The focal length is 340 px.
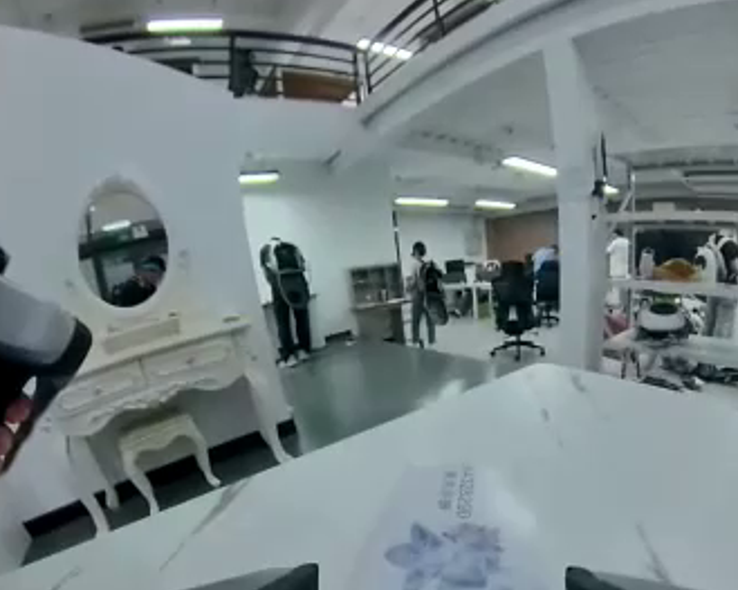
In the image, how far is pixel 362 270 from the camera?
525.8cm

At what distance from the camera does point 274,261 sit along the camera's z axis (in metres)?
3.973

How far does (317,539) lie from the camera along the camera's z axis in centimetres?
15.6

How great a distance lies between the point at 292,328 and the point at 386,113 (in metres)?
2.598

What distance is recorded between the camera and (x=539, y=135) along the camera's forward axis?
4.118m

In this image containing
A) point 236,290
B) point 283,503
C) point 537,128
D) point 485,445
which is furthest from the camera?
point 537,128

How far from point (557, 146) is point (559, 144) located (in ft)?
0.067

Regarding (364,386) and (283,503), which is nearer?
(283,503)

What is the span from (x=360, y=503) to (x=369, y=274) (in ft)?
16.896

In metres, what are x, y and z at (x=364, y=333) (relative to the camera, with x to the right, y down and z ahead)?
(-0.075, 0.564, 5.176)

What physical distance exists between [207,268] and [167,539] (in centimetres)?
180.7

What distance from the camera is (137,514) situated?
4.310 ft

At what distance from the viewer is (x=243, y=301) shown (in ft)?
6.189

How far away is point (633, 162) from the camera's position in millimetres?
1996

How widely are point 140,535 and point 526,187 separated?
6642 mm

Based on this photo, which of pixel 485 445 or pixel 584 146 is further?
pixel 584 146

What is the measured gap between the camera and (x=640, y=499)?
130 mm

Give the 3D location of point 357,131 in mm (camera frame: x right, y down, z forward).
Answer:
(-162, -1857, 3955)

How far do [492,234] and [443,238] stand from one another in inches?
40.85

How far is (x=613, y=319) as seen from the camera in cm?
223.8

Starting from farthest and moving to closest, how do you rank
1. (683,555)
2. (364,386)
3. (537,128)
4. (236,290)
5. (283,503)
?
1. (537,128)
2. (364,386)
3. (236,290)
4. (283,503)
5. (683,555)

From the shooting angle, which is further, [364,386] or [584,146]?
[364,386]

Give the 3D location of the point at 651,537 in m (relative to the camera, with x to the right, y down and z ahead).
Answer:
(0.141, 0.113, 0.102)
